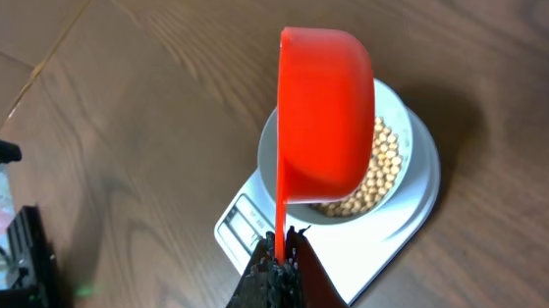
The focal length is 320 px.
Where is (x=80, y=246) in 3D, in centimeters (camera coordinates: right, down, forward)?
(-30.0, 14.3, 49.0)

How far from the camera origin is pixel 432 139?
0.281 metres

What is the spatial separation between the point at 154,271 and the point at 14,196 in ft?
1.525

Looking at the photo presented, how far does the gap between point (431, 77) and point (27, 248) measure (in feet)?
2.061

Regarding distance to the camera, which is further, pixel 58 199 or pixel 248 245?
pixel 58 199

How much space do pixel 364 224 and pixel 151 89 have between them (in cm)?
41.1

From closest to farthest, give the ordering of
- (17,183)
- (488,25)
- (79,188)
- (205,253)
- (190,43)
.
(488,25)
(205,253)
(190,43)
(79,188)
(17,183)

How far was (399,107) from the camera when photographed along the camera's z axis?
218 mm

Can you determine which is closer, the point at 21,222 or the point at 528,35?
the point at 528,35

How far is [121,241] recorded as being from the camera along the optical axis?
0.446 metres

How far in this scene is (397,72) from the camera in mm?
315

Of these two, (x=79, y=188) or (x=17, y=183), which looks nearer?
(x=79, y=188)

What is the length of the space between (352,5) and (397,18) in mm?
60

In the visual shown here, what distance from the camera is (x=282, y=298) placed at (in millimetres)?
66

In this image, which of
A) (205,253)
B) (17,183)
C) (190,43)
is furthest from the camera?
(17,183)

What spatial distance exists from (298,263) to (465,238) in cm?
22.7

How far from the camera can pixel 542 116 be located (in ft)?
0.806

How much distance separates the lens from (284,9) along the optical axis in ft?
1.376

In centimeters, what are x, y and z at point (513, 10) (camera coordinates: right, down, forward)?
(21.1, -12.7, 27.8)

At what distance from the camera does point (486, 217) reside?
24.5cm

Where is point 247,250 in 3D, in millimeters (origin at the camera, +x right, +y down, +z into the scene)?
(-27, 98, 323)

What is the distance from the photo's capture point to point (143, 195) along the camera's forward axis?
44.9 cm

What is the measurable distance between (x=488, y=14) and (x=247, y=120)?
26.8 cm
